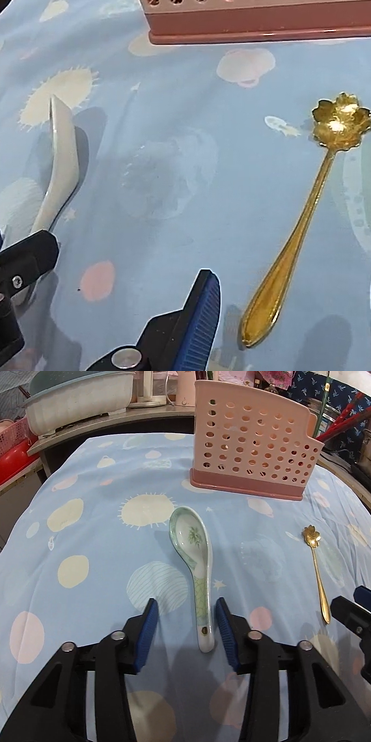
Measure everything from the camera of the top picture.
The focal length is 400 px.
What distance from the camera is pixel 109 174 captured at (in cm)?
21.4

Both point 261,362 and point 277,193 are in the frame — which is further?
point 277,193

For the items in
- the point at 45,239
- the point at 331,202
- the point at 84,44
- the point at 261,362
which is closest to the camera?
the point at 261,362

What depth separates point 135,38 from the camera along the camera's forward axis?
0.986ft

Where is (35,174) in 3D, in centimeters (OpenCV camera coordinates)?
(-9.4, -0.6, 23.9)

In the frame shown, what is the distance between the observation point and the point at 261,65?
0.23 meters

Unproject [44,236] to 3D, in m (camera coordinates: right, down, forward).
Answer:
(-0.069, 0.024, 0.186)

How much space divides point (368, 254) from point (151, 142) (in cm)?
12.7

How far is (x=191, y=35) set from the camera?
268mm

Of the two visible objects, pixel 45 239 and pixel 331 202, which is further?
pixel 45 239

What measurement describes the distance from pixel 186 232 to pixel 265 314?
0.170 ft

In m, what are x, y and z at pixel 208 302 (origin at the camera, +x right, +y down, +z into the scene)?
(0.006, 0.032, 0.110)

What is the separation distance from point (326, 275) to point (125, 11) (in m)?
0.29

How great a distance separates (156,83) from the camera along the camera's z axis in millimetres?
251

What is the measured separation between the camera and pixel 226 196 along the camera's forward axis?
0.592 ft

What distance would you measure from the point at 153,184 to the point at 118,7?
222 millimetres

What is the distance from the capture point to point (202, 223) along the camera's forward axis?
17.6cm

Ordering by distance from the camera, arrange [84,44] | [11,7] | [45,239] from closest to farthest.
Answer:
[45,239]
[84,44]
[11,7]

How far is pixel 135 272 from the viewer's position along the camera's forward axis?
17.3 cm

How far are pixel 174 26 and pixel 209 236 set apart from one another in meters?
0.17

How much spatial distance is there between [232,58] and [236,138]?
2.73 inches

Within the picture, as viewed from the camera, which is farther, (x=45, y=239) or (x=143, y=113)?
(x=143, y=113)

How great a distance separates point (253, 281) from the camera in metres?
0.15
